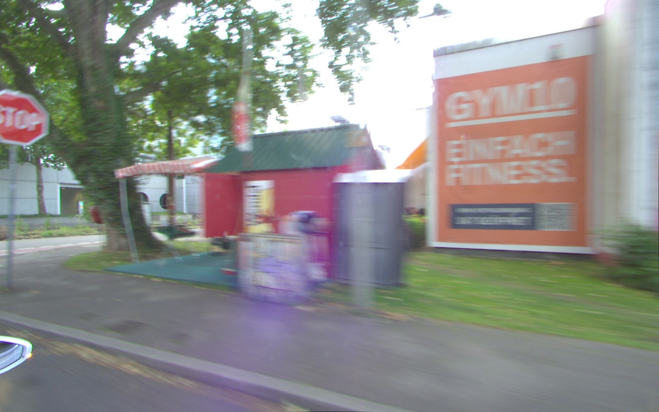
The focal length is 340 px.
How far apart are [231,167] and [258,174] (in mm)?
735

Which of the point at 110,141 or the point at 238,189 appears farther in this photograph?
the point at 110,141

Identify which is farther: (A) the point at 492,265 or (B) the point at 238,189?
(A) the point at 492,265

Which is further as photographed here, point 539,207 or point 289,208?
point 539,207

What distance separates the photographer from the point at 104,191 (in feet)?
28.9

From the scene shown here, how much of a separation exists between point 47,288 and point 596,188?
13.3 m

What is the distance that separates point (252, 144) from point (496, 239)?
788 cm

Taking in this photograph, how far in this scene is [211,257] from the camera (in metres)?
8.83

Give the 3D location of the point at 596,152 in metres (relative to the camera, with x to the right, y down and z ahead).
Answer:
(7.51, -1.63, 9.51)

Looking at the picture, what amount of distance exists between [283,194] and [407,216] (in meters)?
2.49

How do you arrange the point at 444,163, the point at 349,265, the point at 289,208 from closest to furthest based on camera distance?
the point at 349,265
the point at 289,208
the point at 444,163

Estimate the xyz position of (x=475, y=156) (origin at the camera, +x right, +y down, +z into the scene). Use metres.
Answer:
(4.67, -1.73, 10.80)

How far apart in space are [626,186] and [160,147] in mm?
16906

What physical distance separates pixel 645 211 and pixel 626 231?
541 millimetres

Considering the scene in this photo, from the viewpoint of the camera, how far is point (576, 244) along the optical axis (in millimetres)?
9736

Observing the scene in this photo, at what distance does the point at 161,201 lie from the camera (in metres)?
58.8

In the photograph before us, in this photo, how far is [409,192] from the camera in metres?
6.65

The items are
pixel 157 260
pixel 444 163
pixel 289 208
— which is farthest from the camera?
pixel 444 163

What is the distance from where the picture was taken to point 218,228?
692cm

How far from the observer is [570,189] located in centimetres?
979

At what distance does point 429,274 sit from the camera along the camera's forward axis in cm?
767

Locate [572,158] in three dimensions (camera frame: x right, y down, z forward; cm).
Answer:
(703, -151, 975)

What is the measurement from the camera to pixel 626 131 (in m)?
7.48
